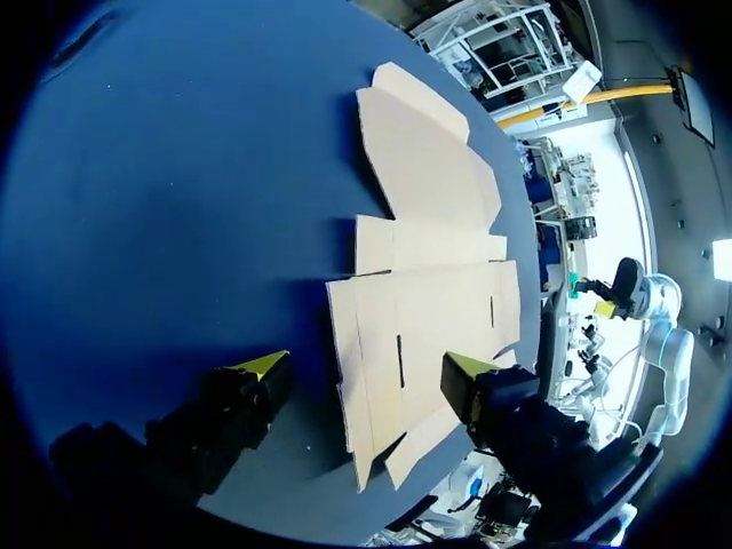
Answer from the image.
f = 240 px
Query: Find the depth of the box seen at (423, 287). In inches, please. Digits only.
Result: 7.7
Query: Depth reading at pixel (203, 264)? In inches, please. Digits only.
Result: 3.8
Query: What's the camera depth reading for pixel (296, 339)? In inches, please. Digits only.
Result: 4.9
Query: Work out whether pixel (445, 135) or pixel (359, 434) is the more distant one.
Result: pixel (445, 135)
